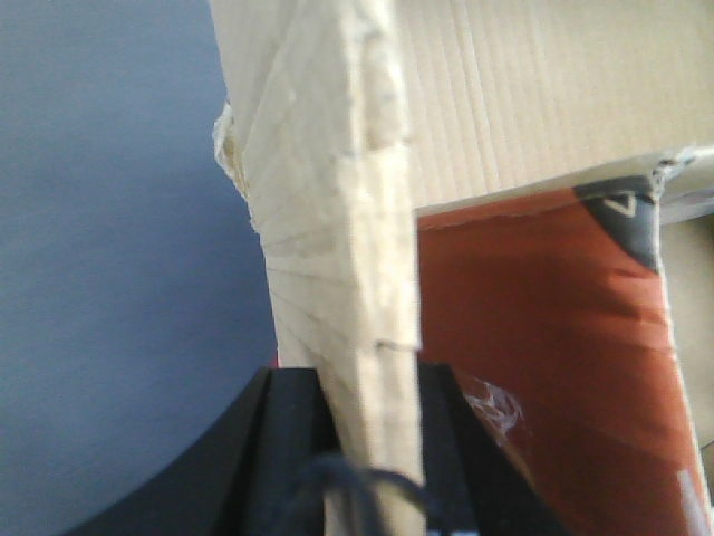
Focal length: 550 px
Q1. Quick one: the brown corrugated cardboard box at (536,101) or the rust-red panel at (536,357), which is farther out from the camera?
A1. The brown corrugated cardboard box.

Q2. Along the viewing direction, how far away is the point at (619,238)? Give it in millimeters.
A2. 104 millimeters.

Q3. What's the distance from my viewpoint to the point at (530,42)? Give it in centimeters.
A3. 29.3 centimeters.

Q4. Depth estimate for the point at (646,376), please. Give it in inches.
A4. 4.3 inches.

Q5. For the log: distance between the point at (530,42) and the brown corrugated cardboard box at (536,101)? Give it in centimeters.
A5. 3.1 centimeters.

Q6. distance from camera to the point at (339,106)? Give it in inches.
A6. 3.0 inches.

